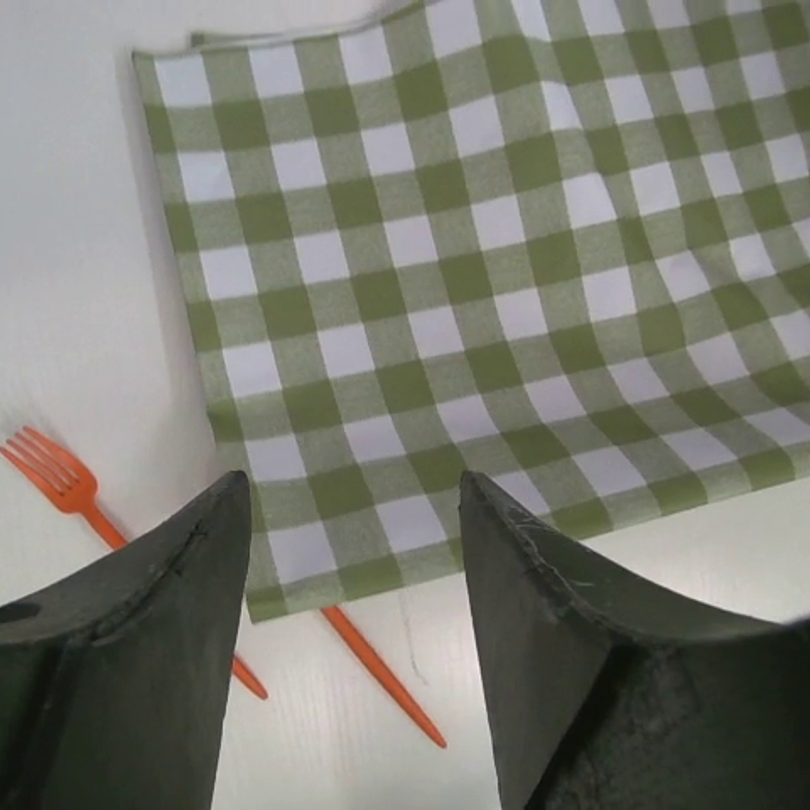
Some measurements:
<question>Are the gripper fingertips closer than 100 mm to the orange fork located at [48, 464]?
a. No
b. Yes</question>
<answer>a. No</answer>
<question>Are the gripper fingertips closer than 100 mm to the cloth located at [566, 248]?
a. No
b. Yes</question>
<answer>a. No</answer>
